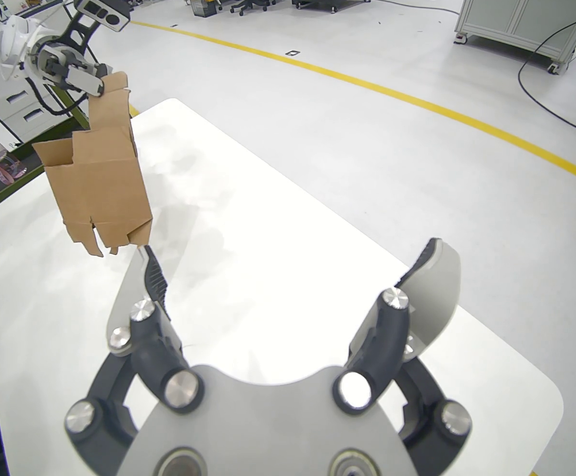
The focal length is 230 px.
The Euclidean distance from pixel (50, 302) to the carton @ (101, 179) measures 27.2 centimetres.
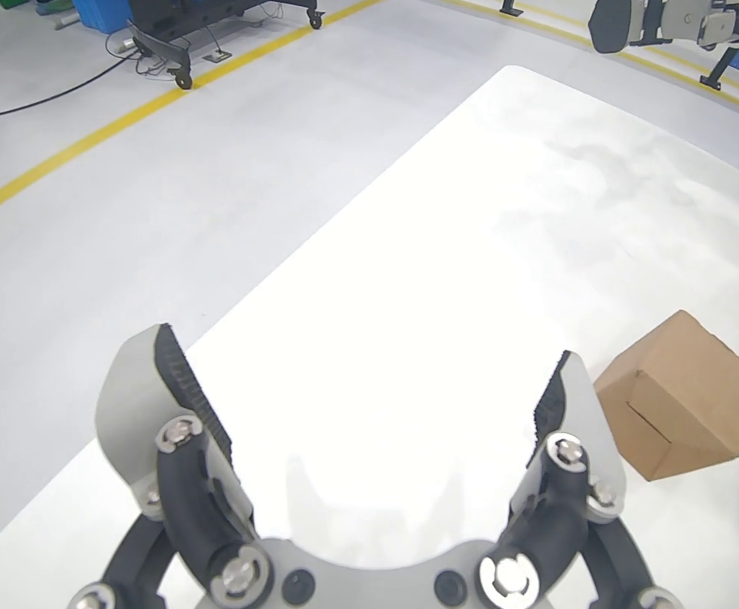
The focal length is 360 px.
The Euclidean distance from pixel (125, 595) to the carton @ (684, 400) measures 29.1 centimetres.
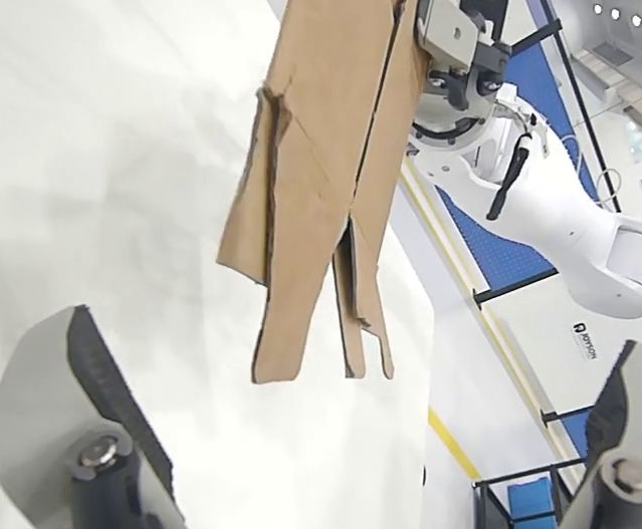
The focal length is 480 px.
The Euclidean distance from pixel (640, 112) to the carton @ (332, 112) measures 670.7 centimetres.
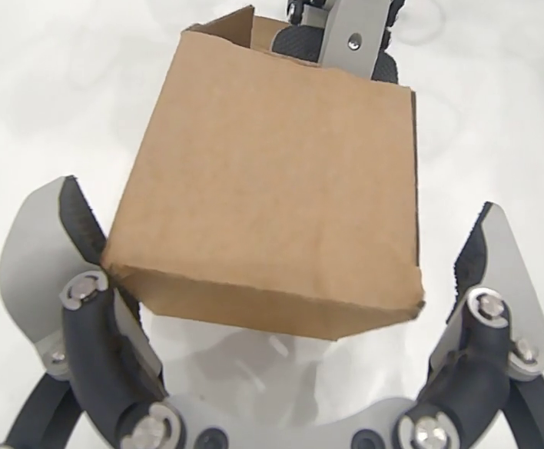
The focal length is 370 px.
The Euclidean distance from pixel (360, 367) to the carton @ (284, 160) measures 10.8 centimetres.
